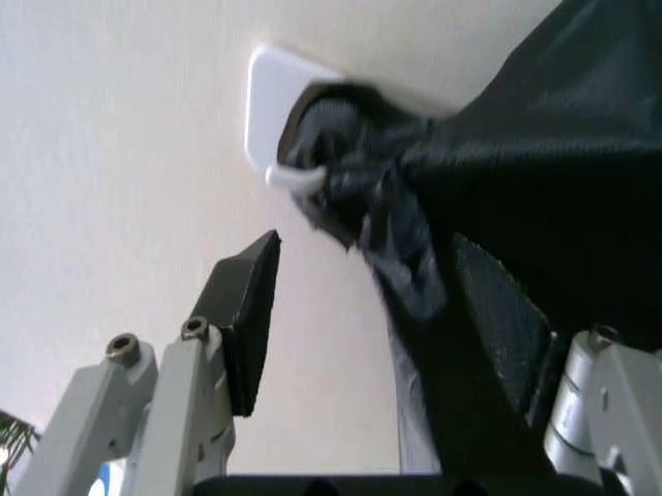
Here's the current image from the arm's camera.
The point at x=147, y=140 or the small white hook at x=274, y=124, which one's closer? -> the small white hook at x=274, y=124
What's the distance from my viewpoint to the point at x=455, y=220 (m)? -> about 0.128 metres
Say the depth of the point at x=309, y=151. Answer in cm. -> about 14.4 centimetres
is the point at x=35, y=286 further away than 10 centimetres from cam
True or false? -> true
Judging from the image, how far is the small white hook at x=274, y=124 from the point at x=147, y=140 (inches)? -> about 3.4 inches
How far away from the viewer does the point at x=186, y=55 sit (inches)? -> about 6.7 inches
